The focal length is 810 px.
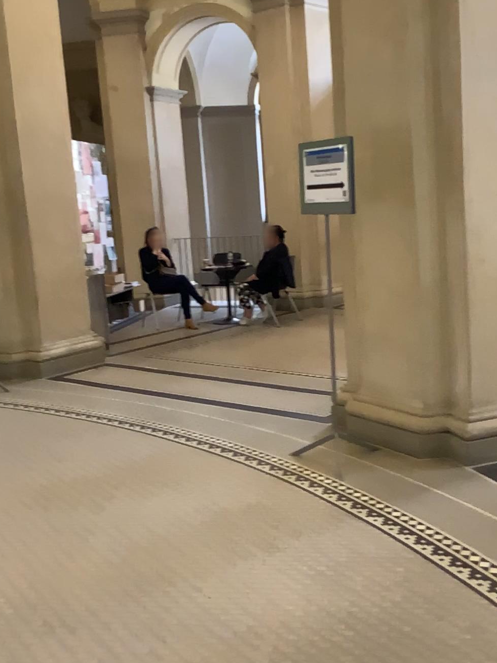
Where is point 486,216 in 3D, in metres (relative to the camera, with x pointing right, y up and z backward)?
(1.29, 0.62, -4.31)

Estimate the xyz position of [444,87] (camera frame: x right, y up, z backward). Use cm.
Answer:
(105, 131, -425)

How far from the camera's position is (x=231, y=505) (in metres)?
4.07

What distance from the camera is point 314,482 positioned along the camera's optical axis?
4286 mm

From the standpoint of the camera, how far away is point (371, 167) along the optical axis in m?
4.45

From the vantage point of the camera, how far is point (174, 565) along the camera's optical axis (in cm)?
345

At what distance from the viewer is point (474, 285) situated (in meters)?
4.34

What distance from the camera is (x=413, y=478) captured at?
4246 millimetres

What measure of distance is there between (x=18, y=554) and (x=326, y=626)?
155 cm

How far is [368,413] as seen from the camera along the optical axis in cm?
479

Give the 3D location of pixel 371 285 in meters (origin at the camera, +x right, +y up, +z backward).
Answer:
(0.70, 0.27, -4.58)

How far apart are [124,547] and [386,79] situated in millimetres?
2787

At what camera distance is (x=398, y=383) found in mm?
4666

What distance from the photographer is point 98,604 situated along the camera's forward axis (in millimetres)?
3183
